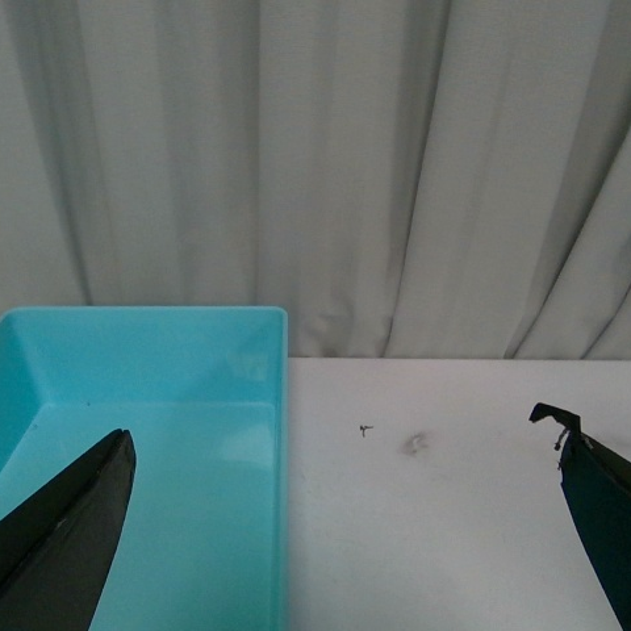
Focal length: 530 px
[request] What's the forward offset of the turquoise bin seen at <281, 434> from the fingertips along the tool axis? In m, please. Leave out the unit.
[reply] 0.175
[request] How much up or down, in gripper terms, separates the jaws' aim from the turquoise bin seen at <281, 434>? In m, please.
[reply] 0.157 down
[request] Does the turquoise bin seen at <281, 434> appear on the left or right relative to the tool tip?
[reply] left
